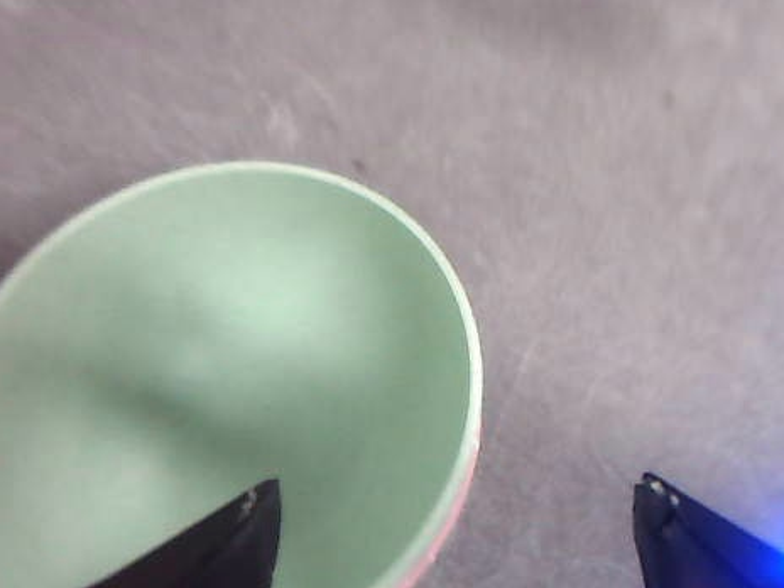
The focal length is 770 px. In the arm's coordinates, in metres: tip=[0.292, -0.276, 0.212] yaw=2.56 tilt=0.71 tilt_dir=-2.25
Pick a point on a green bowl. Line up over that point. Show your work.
Green bowl: at (210, 406)
Spot straight below the gripper: (426, 572)
Gap right in the image ≈ -0.082 m
Gap up in the image ≈ 0.059 m
Image right, in the arm's axes = (cos(yaw), sin(yaw)) = (cos(2.56), sin(2.56)) = (-0.836, 0.549)
Image up, in the arm's axes = (-sin(yaw), cos(yaw)) = (-0.549, -0.836)
Move = gap right * image right + gap up * image up = -0.082 * (-0.836, 0.549) + 0.059 * (-0.549, -0.836) = (0.036, -0.094) m
Target = tip + move = (0.292, -0.276) + (0.036, -0.094) = (0.328, -0.370) m
Length of the move = sqrt(0.036^2 + (-0.094)^2) = 0.101 m
Lined up before the move (within 0.02 m)? 0.101 >= 0.02, so no
